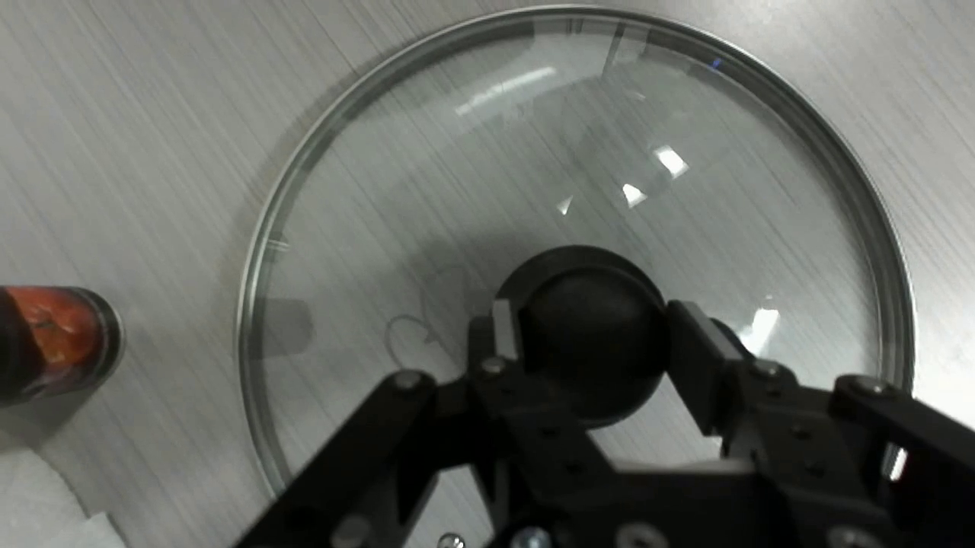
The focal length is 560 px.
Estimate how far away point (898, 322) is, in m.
0.21
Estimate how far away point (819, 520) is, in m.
0.08
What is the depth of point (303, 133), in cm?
22.2
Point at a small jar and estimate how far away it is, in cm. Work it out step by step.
Position in the image: (58, 342)
Edges: (60, 286), (60, 394)
Span in the image = 394 - 286 = 108 px
Physical span ≈ 3.8 cm
Distance from the camera = focal length * physical span / span in the image = 560 * 3.8 / 108 = 19.7 cm
